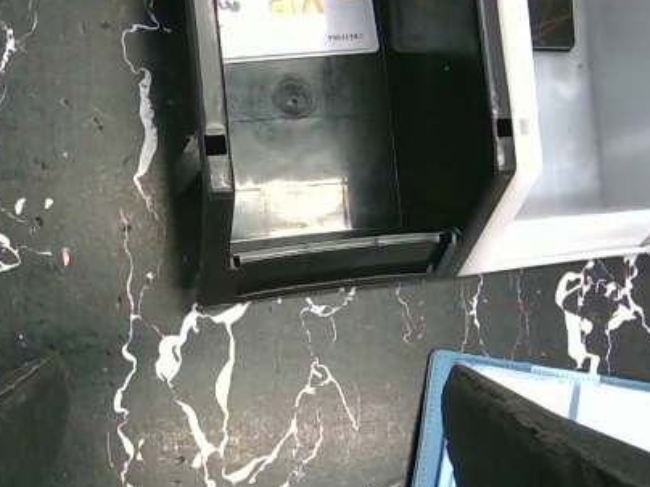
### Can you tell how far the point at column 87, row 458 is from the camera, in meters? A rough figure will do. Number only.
0.26

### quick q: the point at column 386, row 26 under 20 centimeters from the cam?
No

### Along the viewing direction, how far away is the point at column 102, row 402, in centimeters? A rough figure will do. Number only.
27

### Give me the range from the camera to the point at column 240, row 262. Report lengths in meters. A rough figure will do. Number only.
0.24

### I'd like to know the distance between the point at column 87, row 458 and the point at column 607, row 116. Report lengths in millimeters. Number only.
314

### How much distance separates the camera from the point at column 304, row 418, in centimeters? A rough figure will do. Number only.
30

